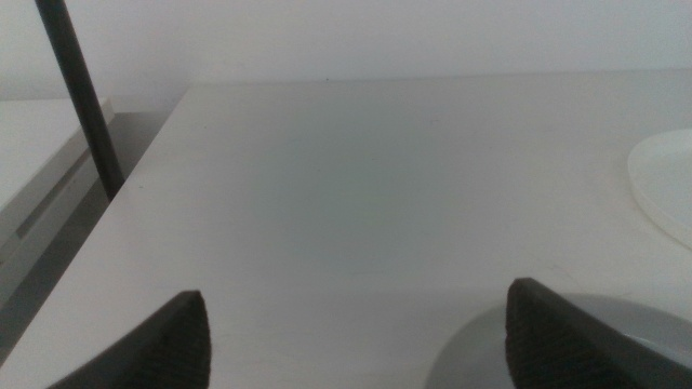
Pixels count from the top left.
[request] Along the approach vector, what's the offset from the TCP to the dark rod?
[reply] about 31.6 centimeters
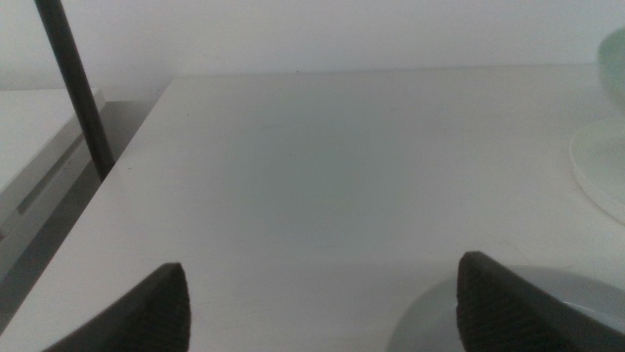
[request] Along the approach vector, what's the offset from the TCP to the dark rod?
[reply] about 30.5 centimeters
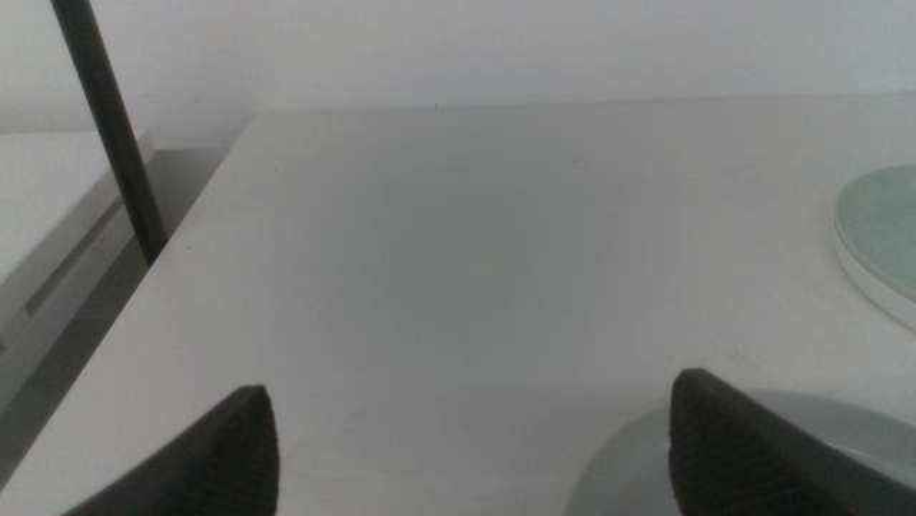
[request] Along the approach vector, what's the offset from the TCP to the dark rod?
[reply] about 32.3 centimeters
